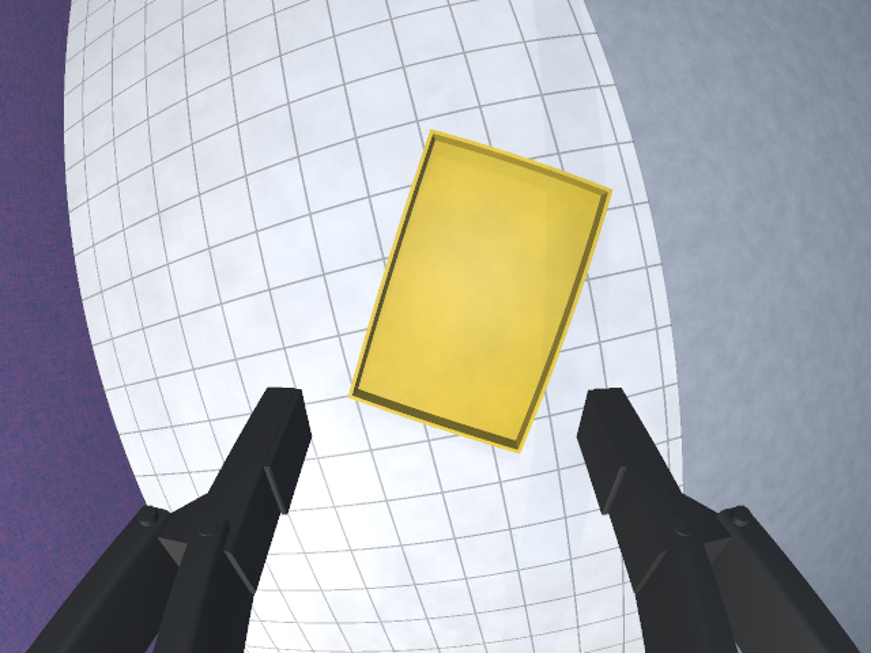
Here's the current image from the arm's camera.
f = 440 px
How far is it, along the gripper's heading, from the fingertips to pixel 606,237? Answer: Estimated 10.2 in.
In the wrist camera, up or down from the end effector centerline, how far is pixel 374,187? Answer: 0.3 in up in the tool frame.
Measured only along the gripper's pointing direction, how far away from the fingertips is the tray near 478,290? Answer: Approximately 9.7 in.
